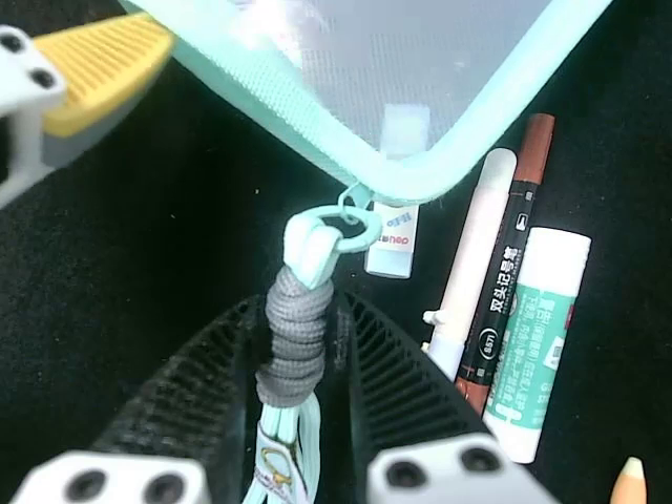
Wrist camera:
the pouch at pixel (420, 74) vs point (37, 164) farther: The pouch at pixel (420, 74).
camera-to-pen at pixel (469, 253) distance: 17 cm.
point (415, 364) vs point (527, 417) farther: Point (527, 417).
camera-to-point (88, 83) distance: 13 cm.
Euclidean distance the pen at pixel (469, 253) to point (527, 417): 6 cm.
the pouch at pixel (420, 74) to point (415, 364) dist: 12 cm.
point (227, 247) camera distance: 19 cm.
